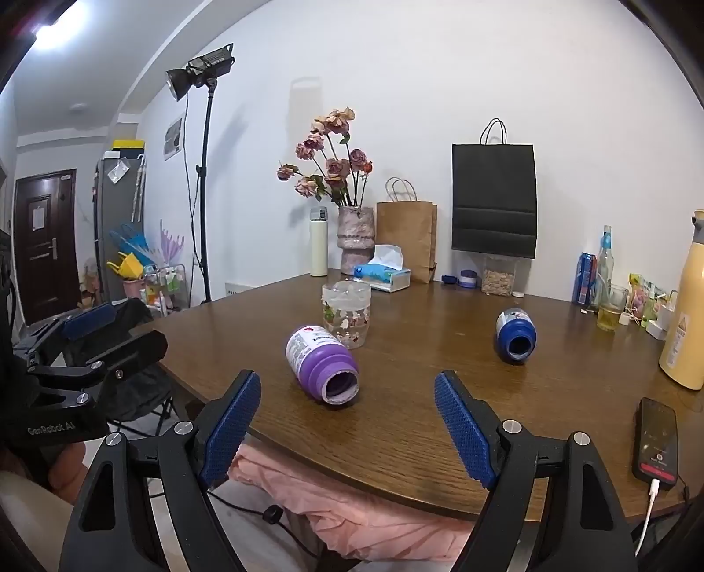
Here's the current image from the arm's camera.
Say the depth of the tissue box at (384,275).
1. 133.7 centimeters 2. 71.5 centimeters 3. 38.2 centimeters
2
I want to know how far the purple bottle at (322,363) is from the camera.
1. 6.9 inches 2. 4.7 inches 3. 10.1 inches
3
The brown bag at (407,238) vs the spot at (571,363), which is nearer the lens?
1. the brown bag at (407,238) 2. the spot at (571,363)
2
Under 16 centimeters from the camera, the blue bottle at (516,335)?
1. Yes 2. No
2
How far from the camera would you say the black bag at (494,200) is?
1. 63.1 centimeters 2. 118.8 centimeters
1
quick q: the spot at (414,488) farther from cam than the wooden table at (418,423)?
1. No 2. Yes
1
